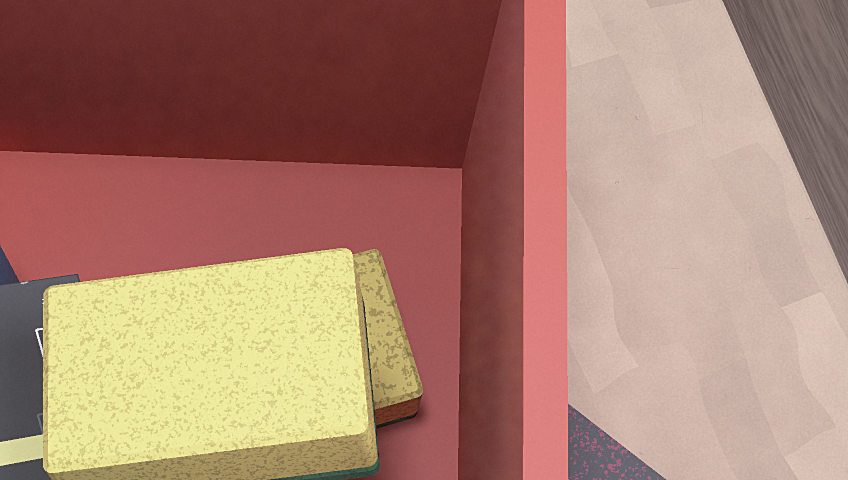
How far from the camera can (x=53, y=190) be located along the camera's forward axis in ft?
2.313

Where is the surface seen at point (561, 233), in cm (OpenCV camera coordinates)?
(3.6, -0.2, 48.3)

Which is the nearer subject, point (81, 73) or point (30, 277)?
point (81, 73)

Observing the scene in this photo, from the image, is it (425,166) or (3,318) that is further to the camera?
(425,166)

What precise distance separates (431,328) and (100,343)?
20.8 centimetres

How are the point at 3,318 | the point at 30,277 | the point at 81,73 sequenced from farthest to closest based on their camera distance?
1. the point at 30,277
2. the point at 81,73
3. the point at 3,318

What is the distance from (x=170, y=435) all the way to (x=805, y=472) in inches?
11.49

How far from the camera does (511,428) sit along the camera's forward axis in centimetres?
49.5

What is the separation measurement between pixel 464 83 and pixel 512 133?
0.381 feet

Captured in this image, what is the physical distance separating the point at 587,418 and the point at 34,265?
0.713 feet

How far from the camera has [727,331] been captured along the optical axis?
0.707 meters

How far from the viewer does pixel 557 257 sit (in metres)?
0.481

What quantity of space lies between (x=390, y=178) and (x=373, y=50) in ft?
0.368

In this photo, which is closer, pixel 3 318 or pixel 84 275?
pixel 3 318

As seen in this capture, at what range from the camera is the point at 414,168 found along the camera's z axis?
28.21 inches

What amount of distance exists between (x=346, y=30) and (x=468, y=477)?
0.524 ft

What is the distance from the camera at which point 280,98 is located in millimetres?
652

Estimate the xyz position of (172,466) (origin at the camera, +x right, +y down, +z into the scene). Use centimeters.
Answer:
(-6.8, 6.2, 49.9)

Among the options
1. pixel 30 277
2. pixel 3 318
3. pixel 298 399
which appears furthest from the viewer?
pixel 30 277

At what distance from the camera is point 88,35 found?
0.602 m

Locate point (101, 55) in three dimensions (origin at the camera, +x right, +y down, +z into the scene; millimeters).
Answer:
(-109, -62, 618)

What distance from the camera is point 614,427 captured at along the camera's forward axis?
0.693 metres

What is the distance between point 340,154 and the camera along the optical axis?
705 millimetres
